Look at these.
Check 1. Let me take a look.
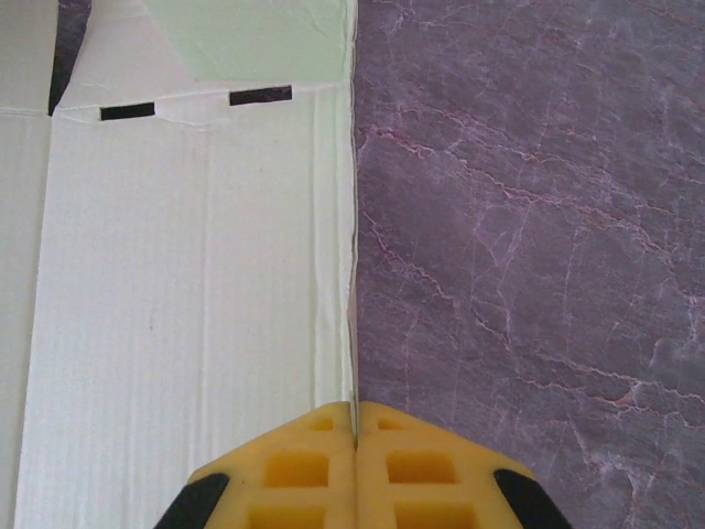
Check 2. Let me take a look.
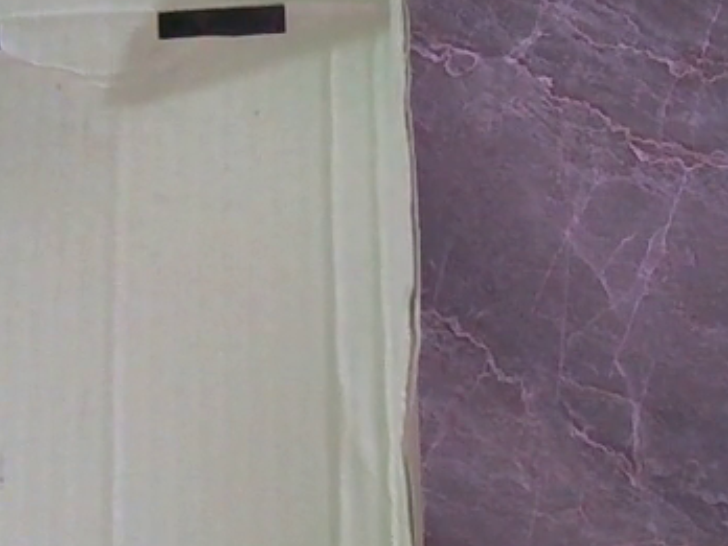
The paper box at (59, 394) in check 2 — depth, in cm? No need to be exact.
13
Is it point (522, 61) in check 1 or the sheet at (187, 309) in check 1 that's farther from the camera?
point (522, 61) in check 1
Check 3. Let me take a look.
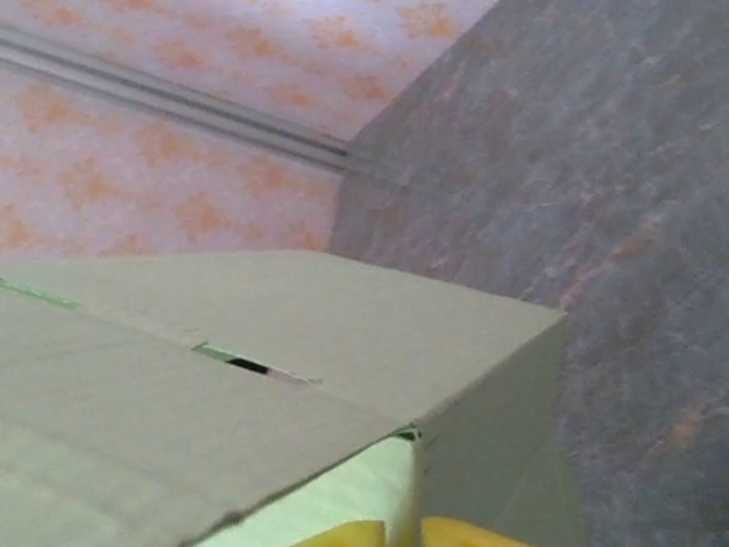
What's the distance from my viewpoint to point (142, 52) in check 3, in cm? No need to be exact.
75
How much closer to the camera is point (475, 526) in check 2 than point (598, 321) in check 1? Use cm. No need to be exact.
3
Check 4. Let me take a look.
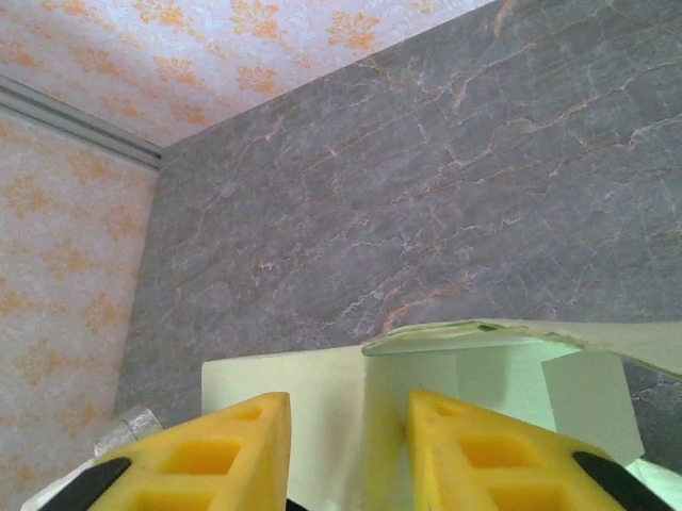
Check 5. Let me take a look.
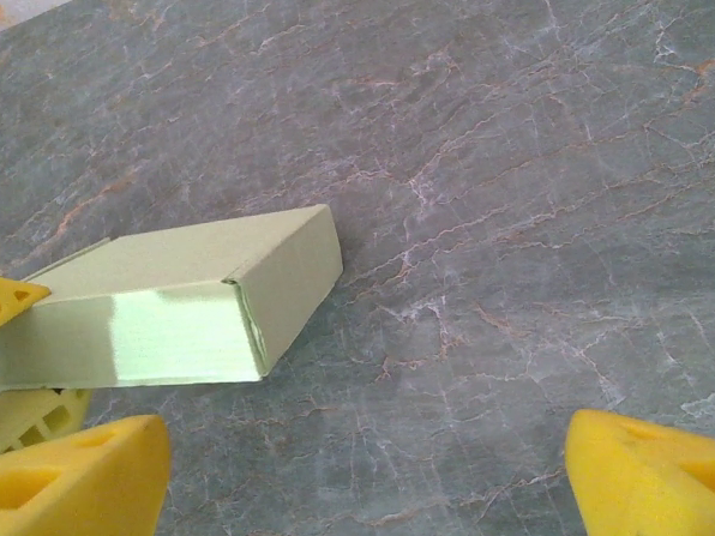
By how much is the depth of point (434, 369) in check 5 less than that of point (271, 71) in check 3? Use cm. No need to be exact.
51
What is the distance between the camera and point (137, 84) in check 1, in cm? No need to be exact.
14
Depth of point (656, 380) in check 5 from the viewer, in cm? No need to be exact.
19
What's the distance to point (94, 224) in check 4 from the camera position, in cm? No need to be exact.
62
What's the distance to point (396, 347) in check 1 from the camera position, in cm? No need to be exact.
15
